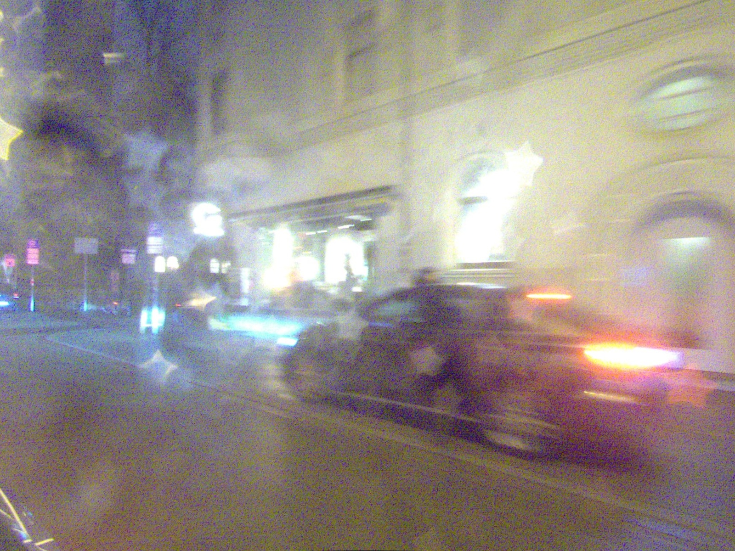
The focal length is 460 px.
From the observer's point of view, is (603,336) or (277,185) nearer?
(603,336)

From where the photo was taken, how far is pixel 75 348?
10223 mm

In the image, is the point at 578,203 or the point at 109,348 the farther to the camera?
the point at 109,348

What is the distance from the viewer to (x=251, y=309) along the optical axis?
1282 cm

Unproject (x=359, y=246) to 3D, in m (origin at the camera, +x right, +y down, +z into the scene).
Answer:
(-0.31, -1.17, 19.19)

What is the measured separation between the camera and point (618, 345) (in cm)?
346

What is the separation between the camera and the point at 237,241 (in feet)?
43.9

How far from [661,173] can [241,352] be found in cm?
1058

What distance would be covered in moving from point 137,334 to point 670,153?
1335 cm

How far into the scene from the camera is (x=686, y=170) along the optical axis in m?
6.26

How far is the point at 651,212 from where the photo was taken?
6.58 meters

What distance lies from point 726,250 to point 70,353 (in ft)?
38.7

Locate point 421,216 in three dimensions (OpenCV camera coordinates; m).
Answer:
(1.07, -1.14, 9.15)

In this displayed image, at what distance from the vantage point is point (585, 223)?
7.11m

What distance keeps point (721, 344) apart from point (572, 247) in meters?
2.31

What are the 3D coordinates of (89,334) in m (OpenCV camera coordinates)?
(-8.00, 1.66, 13.25)

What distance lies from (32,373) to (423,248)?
711 centimetres

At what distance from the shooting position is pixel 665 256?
6668 millimetres

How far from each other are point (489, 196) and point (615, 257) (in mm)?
2514

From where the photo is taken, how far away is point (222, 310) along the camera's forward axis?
13143 millimetres

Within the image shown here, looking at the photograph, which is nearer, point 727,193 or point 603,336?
point 603,336

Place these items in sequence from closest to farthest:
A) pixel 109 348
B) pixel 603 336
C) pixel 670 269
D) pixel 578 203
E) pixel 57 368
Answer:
pixel 603 336 → pixel 670 269 → pixel 578 203 → pixel 57 368 → pixel 109 348

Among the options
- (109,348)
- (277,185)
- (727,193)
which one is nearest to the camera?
(727,193)
